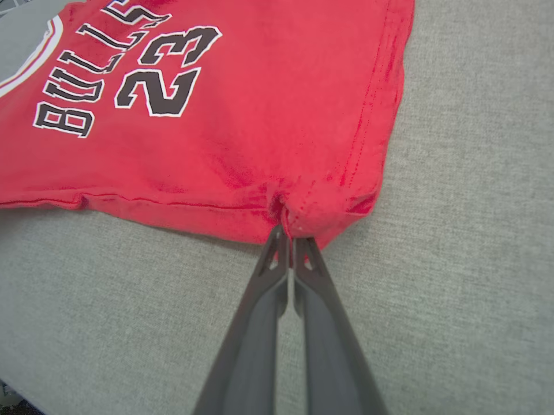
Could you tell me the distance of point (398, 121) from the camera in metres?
0.165

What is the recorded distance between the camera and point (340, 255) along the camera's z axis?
146mm

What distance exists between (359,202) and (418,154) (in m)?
0.046

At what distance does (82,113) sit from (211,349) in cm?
21.5

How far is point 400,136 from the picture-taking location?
16.1cm

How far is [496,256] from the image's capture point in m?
0.127

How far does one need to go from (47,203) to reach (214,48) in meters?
0.169

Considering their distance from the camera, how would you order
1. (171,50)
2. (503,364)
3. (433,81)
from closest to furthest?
(503,364) < (433,81) < (171,50)

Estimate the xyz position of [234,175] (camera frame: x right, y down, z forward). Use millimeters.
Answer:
(-26, -19, 172)

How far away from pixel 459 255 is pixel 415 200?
0.033 meters

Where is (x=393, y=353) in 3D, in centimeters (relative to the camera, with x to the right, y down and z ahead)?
(5.2, 6.6, 12.6)

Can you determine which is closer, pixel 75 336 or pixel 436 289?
pixel 436 289

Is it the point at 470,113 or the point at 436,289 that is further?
the point at 470,113

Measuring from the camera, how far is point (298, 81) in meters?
0.187

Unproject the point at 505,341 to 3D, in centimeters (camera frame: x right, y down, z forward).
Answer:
(9.7, 5.7, 11.6)

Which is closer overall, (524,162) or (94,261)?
(524,162)

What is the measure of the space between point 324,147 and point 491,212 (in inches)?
3.53

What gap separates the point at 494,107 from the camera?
15.5cm

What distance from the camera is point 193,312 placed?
0.159 meters

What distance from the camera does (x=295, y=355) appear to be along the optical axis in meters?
0.137

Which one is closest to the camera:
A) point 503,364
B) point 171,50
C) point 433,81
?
point 503,364

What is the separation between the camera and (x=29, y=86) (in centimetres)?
25.7

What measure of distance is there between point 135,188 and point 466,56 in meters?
0.229
